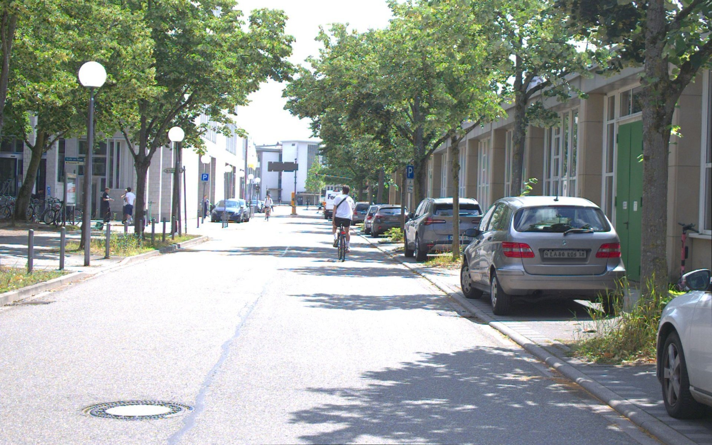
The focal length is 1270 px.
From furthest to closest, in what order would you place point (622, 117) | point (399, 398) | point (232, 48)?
point (232, 48)
point (622, 117)
point (399, 398)

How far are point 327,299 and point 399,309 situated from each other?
5.44 feet

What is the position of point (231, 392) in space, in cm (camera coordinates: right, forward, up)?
(-93, 963, -131)

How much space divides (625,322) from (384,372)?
2657 mm

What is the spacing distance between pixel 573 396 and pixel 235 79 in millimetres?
32247

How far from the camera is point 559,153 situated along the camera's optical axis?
3748 cm

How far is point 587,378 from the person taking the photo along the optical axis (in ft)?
35.8

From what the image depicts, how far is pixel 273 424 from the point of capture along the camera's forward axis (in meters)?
8.42

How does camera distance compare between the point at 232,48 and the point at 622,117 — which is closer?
the point at 622,117

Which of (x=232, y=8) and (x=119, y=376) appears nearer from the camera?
(x=119, y=376)

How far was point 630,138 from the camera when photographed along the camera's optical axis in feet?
93.4

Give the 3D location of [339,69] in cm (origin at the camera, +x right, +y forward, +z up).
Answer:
(-45, 3874, 450)

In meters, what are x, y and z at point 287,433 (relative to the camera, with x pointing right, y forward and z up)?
(-0.42, 8.15, -1.37)

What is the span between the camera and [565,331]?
48.7 feet

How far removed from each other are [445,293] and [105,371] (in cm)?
1082

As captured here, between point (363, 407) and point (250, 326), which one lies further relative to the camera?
point (250, 326)

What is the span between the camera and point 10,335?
13.1 m

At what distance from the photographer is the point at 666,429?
8466 mm

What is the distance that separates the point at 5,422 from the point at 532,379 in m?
4.81

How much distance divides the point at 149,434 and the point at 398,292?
13.0 m

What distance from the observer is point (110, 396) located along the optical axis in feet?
30.7

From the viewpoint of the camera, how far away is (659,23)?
1269cm

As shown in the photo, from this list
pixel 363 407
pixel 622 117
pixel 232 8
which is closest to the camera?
pixel 363 407
